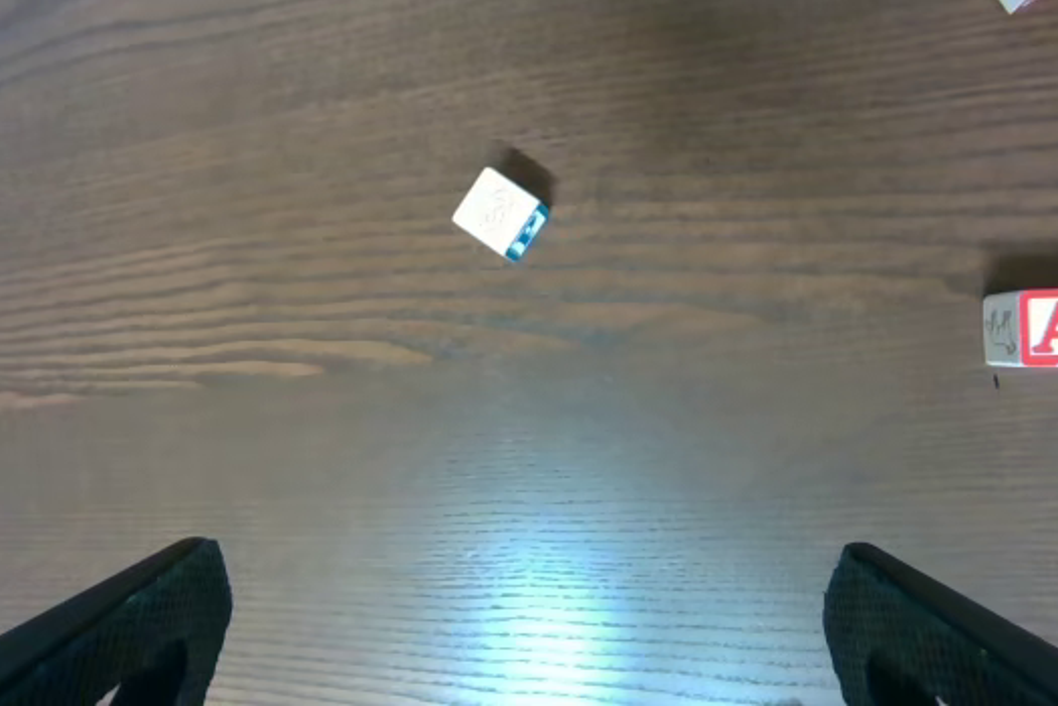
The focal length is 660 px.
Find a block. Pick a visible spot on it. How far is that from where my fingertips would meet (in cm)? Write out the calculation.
Where the fingertips would meet: pixel (513, 576), depth ≈ 9.5 cm
Block: pixel (500, 212), depth ≈ 29.6 cm
Ahead = object depth - fingertip depth = 29.6 - 9.5 = 20.1 cm
Right of the fingertips ≈ -0.8 cm
Down from the fingertips ≈ -9.3 cm
Distance = √(ahead² + right² + down²) = √(20.1² + (-0.8)² + (-9.3)²) = 22.2 cm
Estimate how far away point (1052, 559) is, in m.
0.278
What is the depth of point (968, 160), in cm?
28.5
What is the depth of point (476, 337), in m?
0.331
